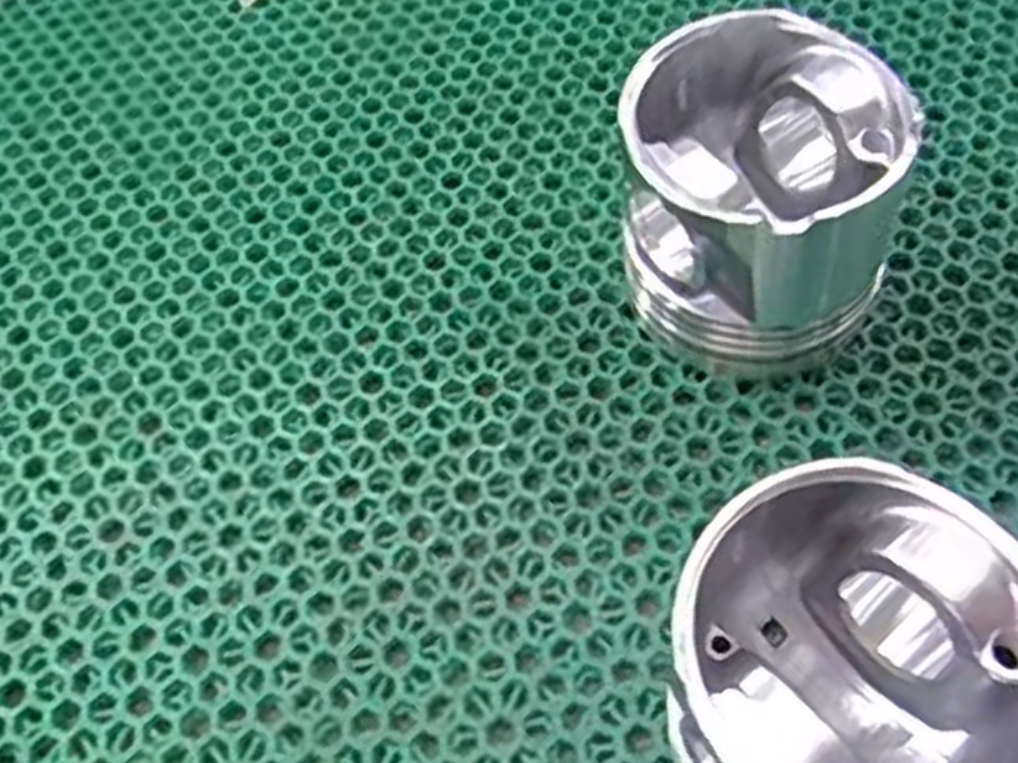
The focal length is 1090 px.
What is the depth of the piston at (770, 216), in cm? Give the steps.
Endpoints: (763, 9), (763, 378)
True size: about 13.0 cm
Apparent size = 378 - 9 = 369 px
Depth = focal length * true size / apparent size = 1090 * 13.0 / 369 = 38.4 cm
